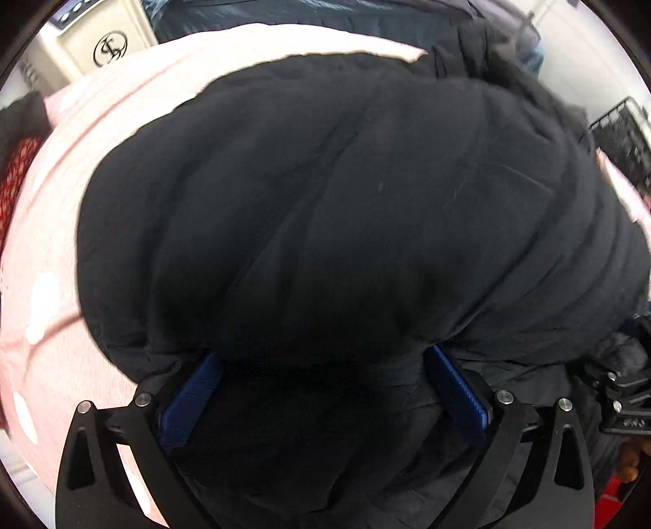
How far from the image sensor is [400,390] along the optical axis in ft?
0.32

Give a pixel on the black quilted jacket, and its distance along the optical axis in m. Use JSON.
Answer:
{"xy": [346, 212], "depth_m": 0.085}

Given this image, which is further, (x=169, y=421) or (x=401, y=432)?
(x=401, y=432)

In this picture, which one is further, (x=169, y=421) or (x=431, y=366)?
(x=431, y=366)

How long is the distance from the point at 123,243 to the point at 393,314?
4.47 inches

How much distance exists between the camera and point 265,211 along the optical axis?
0.280ft

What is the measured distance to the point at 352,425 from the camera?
9.0 cm

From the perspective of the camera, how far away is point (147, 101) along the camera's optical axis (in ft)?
0.55

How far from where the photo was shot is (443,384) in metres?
0.09

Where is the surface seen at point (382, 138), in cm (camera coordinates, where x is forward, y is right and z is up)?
(8.8, 2.3, 5.5)

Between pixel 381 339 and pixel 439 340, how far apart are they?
0.082 feet

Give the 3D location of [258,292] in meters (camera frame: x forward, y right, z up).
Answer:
(0.087, -0.023, -0.007)

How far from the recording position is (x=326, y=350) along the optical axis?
0.305 feet

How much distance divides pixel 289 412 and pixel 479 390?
76 millimetres

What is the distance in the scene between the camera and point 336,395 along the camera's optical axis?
0.320 feet

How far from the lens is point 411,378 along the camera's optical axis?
9.7 centimetres

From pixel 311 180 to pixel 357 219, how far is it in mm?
23

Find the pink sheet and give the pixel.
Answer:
(52, 243)
